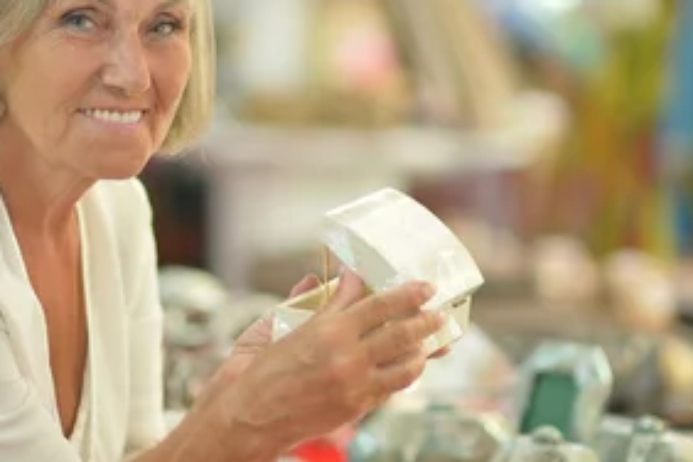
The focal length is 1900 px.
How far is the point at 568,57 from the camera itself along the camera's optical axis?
21.3 feet

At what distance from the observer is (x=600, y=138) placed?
612cm

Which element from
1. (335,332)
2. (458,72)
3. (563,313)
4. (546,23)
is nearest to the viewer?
(335,332)

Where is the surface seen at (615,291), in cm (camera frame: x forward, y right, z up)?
(495, 70, -16)

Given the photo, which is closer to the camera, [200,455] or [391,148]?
[200,455]

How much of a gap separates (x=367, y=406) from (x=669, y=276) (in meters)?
4.26

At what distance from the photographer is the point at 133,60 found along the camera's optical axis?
1.68m

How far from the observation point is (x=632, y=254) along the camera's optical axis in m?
5.91

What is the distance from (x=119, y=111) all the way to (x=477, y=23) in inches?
155

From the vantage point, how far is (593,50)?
20.8 ft

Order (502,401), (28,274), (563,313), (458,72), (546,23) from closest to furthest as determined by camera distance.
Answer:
1. (28,274)
2. (502,401)
3. (563,313)
4. (458,72)
5. (546,23)

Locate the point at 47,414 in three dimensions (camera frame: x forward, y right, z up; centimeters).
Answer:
(166, -26, -16)

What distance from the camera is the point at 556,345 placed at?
7.48 ft

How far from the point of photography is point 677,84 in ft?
18.8

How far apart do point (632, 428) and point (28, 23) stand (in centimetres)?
72

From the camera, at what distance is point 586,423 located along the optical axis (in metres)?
2.09

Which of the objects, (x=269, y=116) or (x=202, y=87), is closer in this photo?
(x=202, y=87)

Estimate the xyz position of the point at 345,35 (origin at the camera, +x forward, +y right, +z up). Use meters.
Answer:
(5.32, 0.00, 0.55)

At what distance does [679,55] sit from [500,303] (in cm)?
152

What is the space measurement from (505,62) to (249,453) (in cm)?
469

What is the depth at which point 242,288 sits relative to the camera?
5.10 meters

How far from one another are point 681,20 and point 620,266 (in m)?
1.01

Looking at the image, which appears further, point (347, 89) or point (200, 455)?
point (347, 89)
